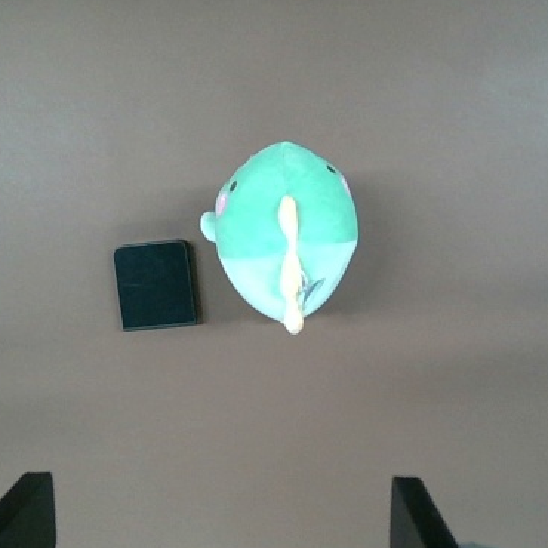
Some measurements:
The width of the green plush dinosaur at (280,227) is 4 inches.
